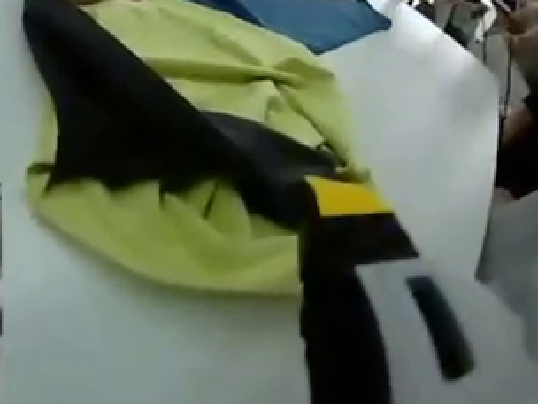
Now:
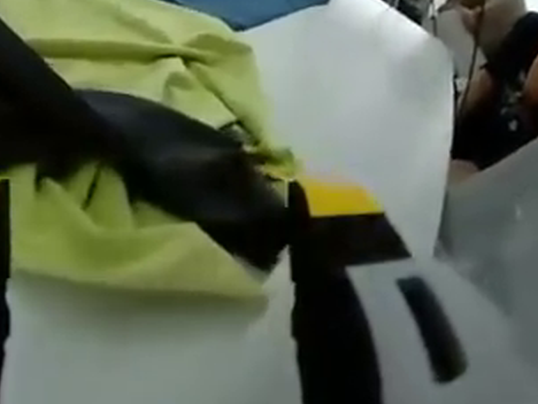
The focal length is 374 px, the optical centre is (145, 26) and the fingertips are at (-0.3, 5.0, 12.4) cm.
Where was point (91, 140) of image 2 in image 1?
[211, 159]
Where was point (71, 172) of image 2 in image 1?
[190, 188]
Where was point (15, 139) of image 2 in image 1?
[138, 156]
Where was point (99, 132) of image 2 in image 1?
[223, 151]
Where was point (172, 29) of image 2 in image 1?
[261, 51]
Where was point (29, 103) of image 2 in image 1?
[146, 122]
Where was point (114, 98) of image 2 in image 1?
[228, 119]
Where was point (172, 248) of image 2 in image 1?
[283, 259]
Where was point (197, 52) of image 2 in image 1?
[285, 75]
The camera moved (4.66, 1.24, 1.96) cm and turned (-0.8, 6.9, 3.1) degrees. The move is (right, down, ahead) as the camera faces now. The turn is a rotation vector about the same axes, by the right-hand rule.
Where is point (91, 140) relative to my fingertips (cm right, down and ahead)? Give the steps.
In image 1: (211, 159)
Lens distortion: too large to triangulate
Depth ≈ 18.7 cm
Right of the camera ≈ -2.8 cm
Down from the camera ≈ 6.0 cm
From the fingertips = (right, down, depth) − fingertips = (-2.8, 6.0, 18.7) − (-0.3, 5.0, 12.4) = (-2.5, 1.0, 6.3) cm
Between the fingers? no
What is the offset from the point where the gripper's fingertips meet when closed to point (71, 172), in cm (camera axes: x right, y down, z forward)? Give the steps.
In image 1: (190, 188)
Lens distortion: too large to triangulate
Depth ≈ 19.1 cm
Right of the camera ≈ -4.0 cm
Down from the camera ≈ 8.0 cm
From the fingertips = (right, down, depth) − fingertips = (-4.0, 8.0, 19.1) − (-0.3, 5.0, 12.4) = (-3.7, 3.0, 6.7) cm
Between the fingers? no
